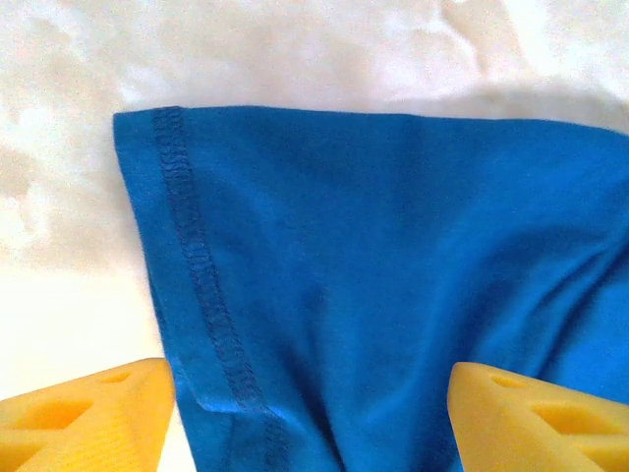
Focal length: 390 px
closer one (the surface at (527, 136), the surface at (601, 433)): surface at (601, 433)
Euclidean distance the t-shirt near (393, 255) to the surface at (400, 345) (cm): 3
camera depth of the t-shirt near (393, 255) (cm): 14
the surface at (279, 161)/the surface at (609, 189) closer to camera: surface at (279, 161)
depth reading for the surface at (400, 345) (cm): 14
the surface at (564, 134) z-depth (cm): 15
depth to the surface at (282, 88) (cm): 13
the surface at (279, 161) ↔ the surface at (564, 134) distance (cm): 11
